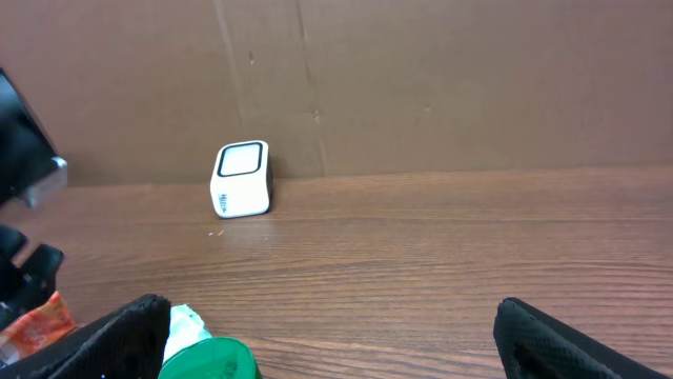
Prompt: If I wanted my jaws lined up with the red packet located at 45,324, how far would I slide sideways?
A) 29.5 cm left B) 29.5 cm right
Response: A

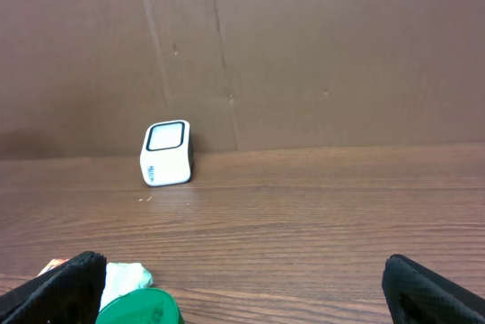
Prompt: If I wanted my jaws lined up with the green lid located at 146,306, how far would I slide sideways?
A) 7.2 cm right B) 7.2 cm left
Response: B

